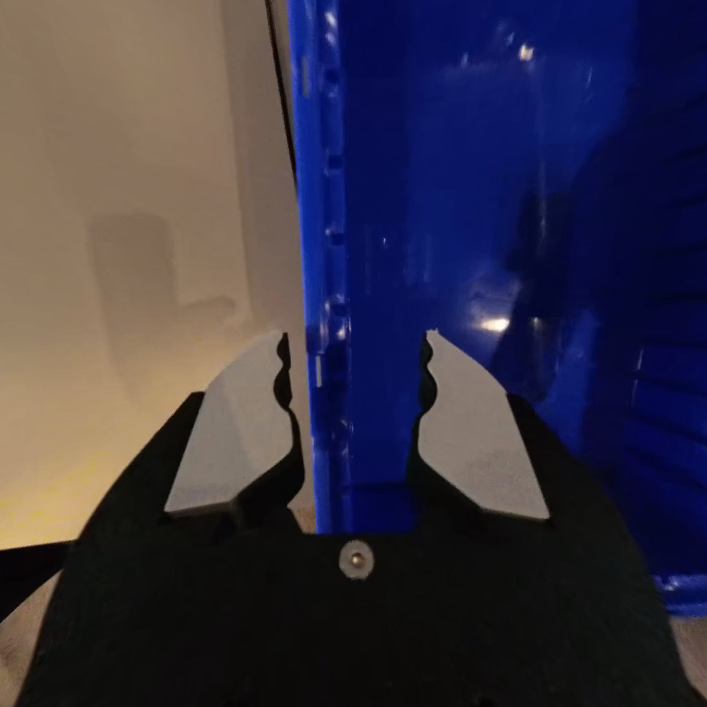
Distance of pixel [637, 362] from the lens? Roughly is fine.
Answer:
Close to 24 cm.
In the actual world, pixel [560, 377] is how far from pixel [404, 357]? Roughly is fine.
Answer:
~13 cm
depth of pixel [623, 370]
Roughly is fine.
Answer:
That's 25 cm.
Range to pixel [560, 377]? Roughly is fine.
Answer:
It's about 25 cm away.
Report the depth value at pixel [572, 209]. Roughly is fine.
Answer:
Approximately 22 cm.
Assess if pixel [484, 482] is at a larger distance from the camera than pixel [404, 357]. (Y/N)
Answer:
N.
